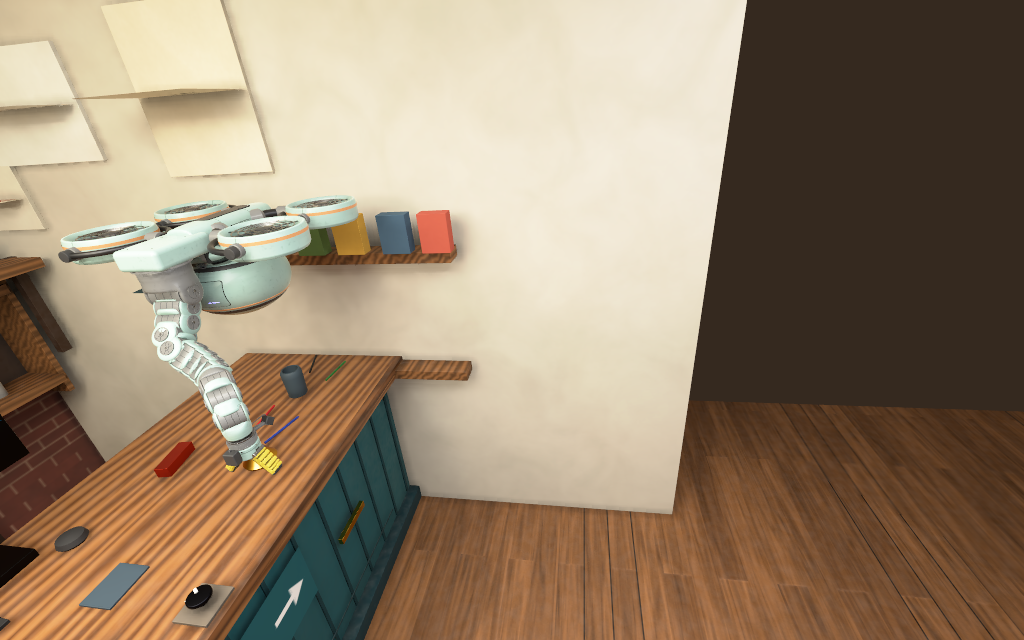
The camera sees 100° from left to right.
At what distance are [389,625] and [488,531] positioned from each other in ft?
2.116

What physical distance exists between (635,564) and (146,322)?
288.7 centimetres

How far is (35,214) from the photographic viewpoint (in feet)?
6.906

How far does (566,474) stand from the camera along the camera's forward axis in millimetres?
2420

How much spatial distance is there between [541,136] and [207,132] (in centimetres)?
138.2

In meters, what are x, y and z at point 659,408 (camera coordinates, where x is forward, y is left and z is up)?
(2.125, -0.723, -0.434)

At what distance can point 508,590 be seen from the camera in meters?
2.131

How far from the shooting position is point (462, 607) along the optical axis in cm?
207.4

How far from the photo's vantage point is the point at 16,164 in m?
1.992

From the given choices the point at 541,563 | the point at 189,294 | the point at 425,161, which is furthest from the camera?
the point at 541,563

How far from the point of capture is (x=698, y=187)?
5.369 feet

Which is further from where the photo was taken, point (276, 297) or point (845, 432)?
point (845, 432)

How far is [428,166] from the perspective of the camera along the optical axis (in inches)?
68.74

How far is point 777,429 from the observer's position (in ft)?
9.768

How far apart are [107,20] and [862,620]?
3.950 metres

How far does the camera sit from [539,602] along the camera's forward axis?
2.071 meters

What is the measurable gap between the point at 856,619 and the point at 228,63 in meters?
3.484

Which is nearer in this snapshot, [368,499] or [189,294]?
[189,294]

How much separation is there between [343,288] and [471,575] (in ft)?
5.175

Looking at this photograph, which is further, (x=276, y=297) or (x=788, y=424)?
(x=788, y=424)

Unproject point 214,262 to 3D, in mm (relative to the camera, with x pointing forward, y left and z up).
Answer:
(1354, 929, 180)

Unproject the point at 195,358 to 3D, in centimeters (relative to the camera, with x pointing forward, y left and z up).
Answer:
(121.3, 88.5, -10.8)

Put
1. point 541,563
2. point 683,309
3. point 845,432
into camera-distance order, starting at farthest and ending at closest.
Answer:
point 845,432 → point 541,563 → point 683,309
